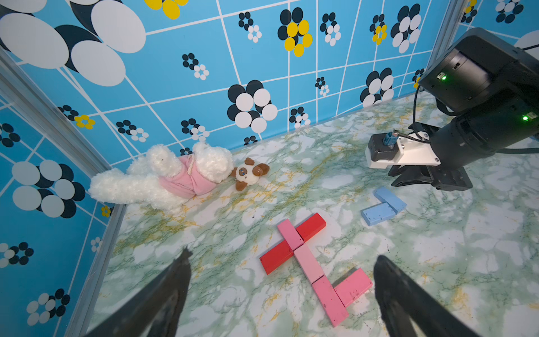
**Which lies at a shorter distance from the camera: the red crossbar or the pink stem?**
pink stem

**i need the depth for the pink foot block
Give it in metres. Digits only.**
0.319

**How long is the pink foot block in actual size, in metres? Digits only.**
0.060

